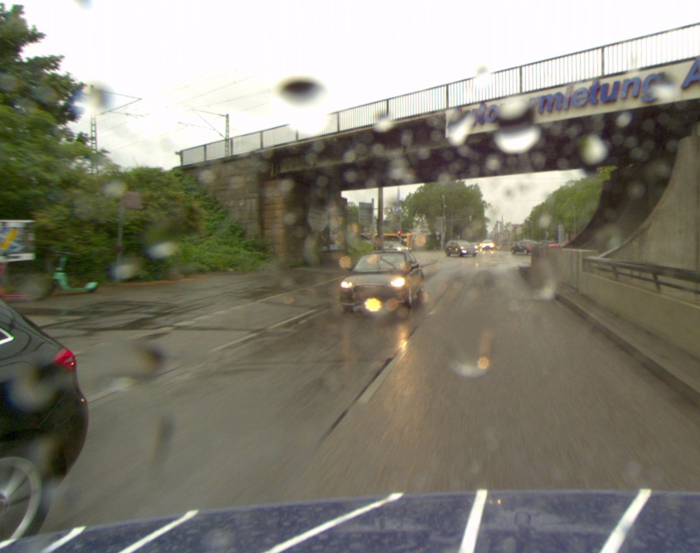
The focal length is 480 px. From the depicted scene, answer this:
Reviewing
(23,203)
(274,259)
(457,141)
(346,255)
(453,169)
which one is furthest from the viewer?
(346,255)

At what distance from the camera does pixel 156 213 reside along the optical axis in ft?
63.4

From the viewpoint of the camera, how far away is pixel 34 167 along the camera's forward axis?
53.9 ft

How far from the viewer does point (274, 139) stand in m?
26.6

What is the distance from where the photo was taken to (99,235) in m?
17.3

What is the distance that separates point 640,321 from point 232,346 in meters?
6.85

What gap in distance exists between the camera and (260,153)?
27.1 metres

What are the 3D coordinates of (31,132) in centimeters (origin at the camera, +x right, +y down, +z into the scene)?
(-944, -457, 1819)

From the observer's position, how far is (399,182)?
3193cm

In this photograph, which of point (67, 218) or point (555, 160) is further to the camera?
point (555, 160)

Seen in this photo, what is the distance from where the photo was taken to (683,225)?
444 inches

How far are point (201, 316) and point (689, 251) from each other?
1256cm

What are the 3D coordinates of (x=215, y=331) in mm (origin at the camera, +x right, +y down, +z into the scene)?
(-2492, 1087, 10904)

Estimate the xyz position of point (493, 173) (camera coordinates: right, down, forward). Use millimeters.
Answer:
(8085, -5750, 25949)

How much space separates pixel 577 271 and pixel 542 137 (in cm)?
622

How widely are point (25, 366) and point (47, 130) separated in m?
17.4

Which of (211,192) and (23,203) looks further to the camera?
(211,192)

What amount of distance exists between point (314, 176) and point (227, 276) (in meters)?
8.74

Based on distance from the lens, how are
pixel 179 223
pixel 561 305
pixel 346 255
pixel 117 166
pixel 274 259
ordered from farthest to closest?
pixel 346 255 → pixel 274 259 → pixel 117 166 → pixel 179 223 → pixel 561 305

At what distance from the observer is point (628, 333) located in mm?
6815

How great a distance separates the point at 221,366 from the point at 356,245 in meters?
34.1

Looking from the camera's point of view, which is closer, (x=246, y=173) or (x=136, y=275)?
(x=136, y=275)

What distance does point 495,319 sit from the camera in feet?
32.3
